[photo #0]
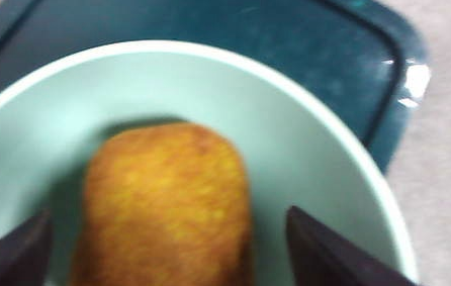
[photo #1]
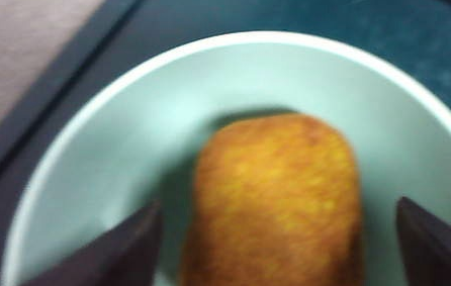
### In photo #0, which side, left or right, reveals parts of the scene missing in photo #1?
Right.

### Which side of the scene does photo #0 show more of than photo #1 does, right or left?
Right.

